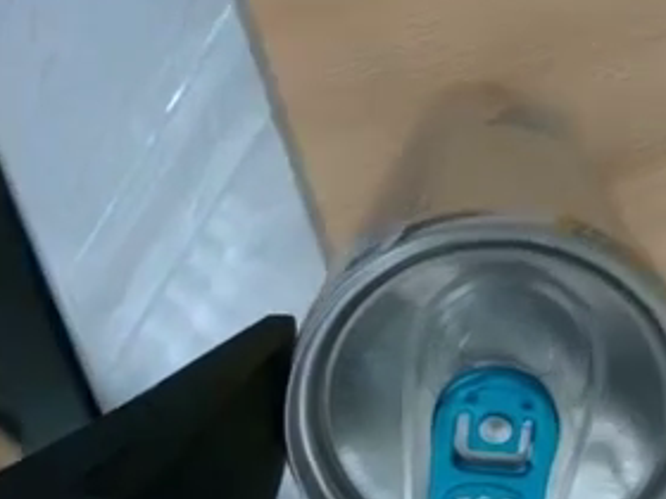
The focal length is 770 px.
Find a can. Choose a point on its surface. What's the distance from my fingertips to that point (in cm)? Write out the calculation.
Where the fingertips would meet: at (480, 346), depth ≈ 11.0 cm
Can: at (505, 409), depth ≈ 8.5 cm
Forward = object depth - fingertip depth = 8.5 - 11.0 = -2.5 cm
Right of the fingertips ≈ 0.1 cm
Down from the fingertips ≈ 0.3 cm
Straight-line distance = √(forward² + right² + down²) = √((-2.5)² + 0.1² + 0.3²) = 2.5 cm
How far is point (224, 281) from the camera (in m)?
0.28
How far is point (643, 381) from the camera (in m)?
0.09
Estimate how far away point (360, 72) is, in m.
0.21
